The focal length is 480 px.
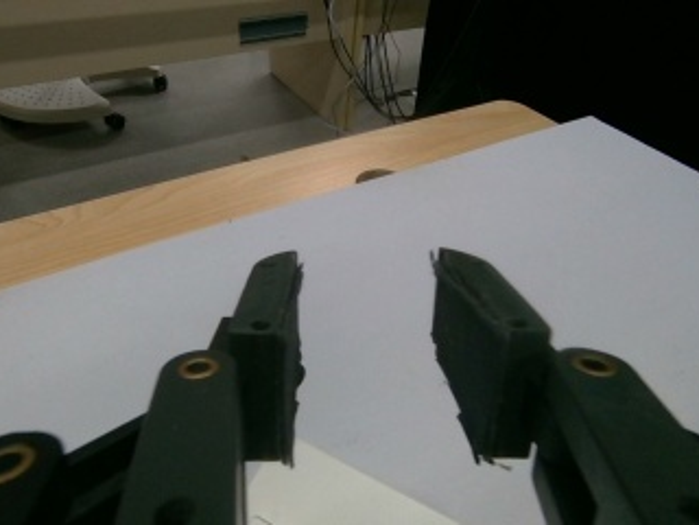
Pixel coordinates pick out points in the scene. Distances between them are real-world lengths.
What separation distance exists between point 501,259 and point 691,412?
0.132 meters

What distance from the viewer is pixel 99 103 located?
155.4 cm

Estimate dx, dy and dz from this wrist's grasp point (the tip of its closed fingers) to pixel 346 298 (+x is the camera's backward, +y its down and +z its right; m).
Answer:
(-0.175, 0.014, -0.005)

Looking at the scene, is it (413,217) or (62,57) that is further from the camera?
(62,57)

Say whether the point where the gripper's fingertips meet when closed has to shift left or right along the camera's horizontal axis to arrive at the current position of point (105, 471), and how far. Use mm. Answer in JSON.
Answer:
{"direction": "left", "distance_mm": 37}

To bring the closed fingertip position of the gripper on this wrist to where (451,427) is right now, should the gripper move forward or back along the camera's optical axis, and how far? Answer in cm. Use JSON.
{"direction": "forward", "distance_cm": 12.0}

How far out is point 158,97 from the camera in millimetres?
1854

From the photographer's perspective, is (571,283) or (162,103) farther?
(162,103)

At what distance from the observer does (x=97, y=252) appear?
0.325m

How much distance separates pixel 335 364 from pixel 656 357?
18.3cm

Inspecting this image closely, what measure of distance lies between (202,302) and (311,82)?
171.0cm

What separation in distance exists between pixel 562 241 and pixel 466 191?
3.22 inches

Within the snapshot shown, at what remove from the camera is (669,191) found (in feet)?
1.359

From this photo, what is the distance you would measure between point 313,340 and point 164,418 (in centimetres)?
20.4

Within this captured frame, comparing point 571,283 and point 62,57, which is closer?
point 571,283

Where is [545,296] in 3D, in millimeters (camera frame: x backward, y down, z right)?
(-307, 21, 122)

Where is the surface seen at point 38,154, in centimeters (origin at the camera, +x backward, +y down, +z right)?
(-149.2, -35.8, -102.9)

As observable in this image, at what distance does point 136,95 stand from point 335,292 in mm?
1916

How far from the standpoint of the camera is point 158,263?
0.966ft

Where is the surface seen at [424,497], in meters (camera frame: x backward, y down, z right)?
(-0.208, 0.102, 0.032)

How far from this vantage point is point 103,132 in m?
1.625

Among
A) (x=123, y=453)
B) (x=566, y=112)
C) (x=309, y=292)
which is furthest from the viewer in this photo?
(x=566, y=112)

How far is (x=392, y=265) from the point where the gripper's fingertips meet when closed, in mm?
202

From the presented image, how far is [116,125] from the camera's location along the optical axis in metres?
1.637

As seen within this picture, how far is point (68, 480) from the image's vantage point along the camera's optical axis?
0.060 m

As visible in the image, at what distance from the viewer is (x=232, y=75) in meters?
2.064

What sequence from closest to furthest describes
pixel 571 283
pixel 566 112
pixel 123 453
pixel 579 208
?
1. pixel 123 453
2. pixel 571 283
3. pixel 579 208
4. pixel 566 112
